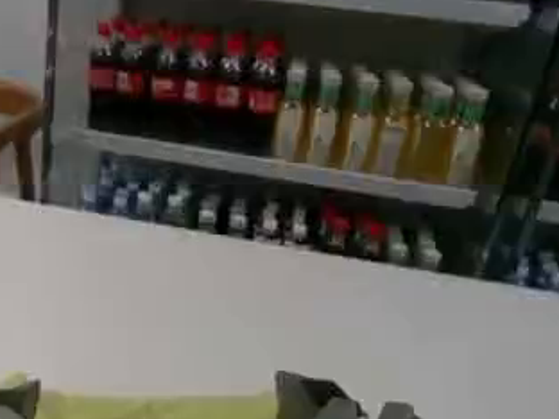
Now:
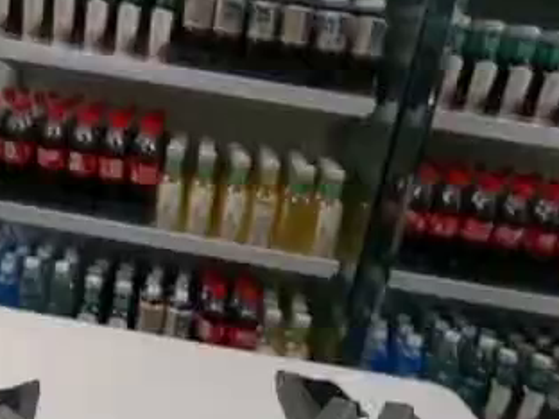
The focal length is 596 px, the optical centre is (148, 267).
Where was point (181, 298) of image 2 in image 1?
[299, 231]
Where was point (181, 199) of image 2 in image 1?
[302, 127]
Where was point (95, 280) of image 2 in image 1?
[209, 213]
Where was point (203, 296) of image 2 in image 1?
[322, 230]
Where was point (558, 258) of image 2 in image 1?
out of view
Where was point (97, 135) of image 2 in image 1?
[212, 61]
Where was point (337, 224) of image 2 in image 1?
[477, 150]
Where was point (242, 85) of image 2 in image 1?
out of view
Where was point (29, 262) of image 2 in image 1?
[141, 196]
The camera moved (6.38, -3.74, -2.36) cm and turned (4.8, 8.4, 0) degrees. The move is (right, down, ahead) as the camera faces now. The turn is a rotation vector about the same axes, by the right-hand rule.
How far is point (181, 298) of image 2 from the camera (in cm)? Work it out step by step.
Same point in image 1: (299, 231)
Lens distortion: small
Corrected for the turn = (299, 231) rotated by (-4.8, -8.4, 0) degrees = (209, 281)
Shift in x = 209 - 181 = 28 px
Pixels from centre = 209 - 148 = 61 px
Depth = (focal length × move right - pixels from centre × move ahead) / shift = (596 × 6.38 - 61 × (-2.36)) / 28 = (3802.48 - (-143.96)) / 28 = 3946.44 / 28 = 140.9 cm
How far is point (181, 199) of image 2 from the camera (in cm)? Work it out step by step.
Same point in image 1: (302, 127)
Lens distortion: small
Corrected for the turn = (302, 127) rotated by (-4.8, -8.4, 0) degrees = (210, 182)
Shift in x = 210 - 181 = 29 px
Pixels from centre = 210 - 148 = 62 px
Depth = (focal length × move right - pixels from centre × move ahead) / shift = (596 × 6.38 - 62 × (-2.36)) / 29 = (3802.48 - (-146.32)) / 29 = 3948.8 / 29 = 136.2 cm
